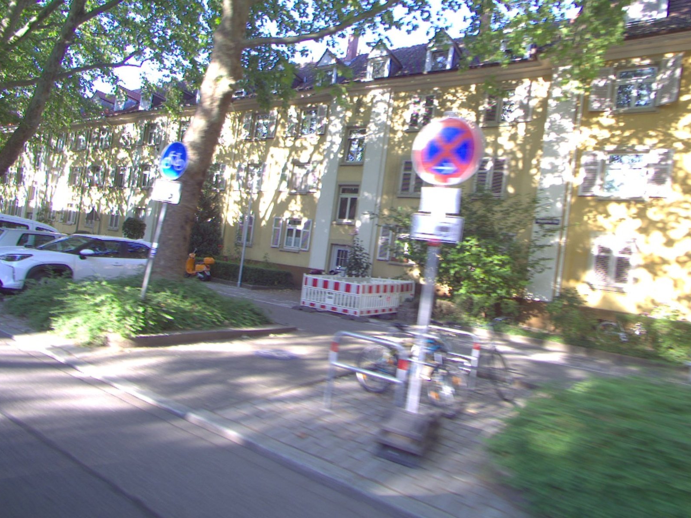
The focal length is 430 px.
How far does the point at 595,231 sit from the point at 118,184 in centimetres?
3189

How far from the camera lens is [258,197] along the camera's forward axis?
2428cm

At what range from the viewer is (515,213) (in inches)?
522

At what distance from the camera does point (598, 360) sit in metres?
10.6

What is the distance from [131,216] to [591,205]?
28615 mm

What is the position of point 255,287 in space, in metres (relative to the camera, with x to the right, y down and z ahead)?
(-3.87, 1.21, 18.66)

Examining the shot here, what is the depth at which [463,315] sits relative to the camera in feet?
43.4

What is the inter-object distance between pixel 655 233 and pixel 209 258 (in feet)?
56.8

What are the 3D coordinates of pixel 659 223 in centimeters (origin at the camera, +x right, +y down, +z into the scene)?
(1019, -109, 1328)

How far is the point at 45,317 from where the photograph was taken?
6876 mm

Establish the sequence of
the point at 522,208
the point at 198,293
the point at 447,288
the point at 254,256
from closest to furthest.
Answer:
the point at 198,293, the point at 522,208, the point at 447,288, the point at 254,256

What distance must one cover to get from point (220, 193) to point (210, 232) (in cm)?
220

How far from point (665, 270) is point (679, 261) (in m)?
0.44

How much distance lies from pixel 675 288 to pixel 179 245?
1439cm

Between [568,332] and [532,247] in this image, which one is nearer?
[568,332]

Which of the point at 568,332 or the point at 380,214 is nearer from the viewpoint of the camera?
the point at 568,332

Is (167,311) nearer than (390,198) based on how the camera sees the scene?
Yes

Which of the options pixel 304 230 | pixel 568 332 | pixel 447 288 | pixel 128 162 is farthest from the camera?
pixel 128 162

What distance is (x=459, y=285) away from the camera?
47.4 ft

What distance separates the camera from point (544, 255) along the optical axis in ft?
49.6

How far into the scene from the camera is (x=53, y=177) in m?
38.8

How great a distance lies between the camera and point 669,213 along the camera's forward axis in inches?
519

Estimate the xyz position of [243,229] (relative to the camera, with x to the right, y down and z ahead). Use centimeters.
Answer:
(-576, -160, 2461)
